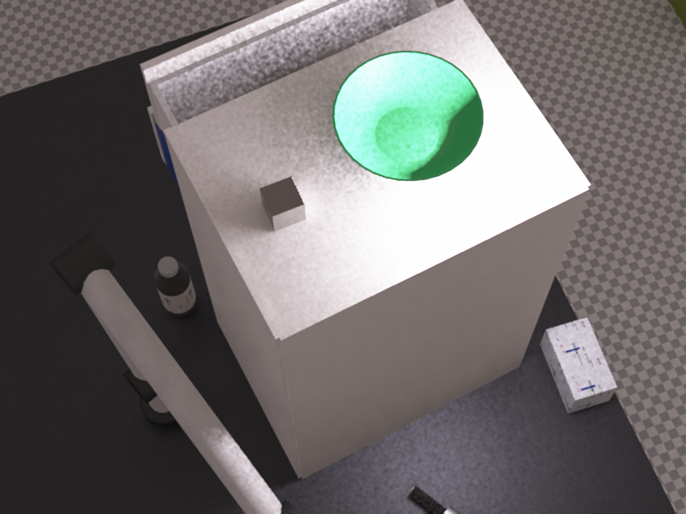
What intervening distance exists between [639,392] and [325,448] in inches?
52.49

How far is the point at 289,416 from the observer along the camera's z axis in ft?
5.122

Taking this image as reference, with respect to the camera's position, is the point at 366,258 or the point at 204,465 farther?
the point at 204,465

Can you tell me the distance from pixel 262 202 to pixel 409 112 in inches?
8.15

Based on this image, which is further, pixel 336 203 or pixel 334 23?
pixel 334 23

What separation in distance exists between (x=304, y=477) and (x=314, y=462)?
0.066 metres

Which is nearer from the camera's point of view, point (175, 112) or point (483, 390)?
point (175, 112)

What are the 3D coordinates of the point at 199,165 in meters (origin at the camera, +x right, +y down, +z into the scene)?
(-0.166, -0.106, 1.384)

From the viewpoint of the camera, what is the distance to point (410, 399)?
5.816 ft

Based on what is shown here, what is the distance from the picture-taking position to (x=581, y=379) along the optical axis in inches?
72.93

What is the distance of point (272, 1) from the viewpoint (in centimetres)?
335.8

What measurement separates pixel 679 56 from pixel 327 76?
82.40 inches

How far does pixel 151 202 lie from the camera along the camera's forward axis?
2060mm

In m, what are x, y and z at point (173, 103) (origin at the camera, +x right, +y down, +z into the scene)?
(-0.215, -0.195, 1.525)

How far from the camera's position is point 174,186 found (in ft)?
6.799

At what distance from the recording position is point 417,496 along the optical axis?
5.999 ft

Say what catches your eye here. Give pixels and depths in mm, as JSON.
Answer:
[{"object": "cube", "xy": [283, 203], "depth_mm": 1320}, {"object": "bottle", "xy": [175, 287], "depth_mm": 1875}]

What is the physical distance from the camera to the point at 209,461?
1.530 meters
